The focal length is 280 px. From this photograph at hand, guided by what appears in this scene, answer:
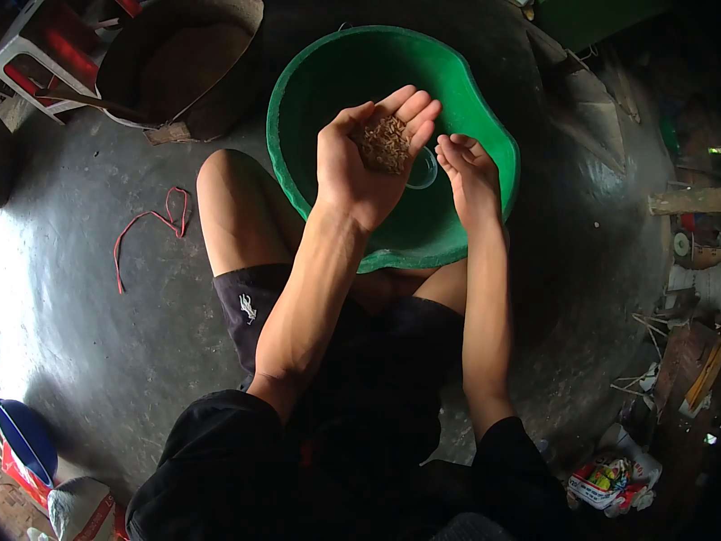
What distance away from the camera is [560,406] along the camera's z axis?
84.9cm

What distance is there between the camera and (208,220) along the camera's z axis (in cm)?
37.2

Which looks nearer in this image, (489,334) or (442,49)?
(489,334)

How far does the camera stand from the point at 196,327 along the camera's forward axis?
0.543m

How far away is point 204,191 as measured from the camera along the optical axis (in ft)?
1.221

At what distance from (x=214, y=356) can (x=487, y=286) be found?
0.578m

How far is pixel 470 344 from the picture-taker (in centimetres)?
36.8

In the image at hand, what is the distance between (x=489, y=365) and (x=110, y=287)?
824mm

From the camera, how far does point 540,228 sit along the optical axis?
2.255 ft

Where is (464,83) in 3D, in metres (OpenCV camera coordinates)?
(0.212, -0.364, 0.427)

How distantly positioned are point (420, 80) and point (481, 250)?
416mm

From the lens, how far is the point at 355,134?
0.760ft

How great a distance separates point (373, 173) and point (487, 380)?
12.02 inches

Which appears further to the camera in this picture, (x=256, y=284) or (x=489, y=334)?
(x=256, y=284)

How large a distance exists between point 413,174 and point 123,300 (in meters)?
0.733

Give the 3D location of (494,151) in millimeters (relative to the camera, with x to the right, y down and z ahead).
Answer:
(282, -244, 490)

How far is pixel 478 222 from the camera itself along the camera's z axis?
1.050 ft

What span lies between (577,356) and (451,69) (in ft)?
3.536

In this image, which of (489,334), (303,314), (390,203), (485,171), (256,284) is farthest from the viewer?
(256,284)

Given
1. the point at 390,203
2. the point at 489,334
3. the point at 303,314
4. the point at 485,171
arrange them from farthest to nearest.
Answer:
1. the point at 489,334
2. the point at 485,171
3. the point at 303,314
4. the point at 390,203

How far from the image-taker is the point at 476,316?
35.6 centimetres

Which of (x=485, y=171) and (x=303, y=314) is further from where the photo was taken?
(x=485, y=171)

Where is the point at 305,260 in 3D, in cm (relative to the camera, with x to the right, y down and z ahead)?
(-5.1, -1.0, 25.6)
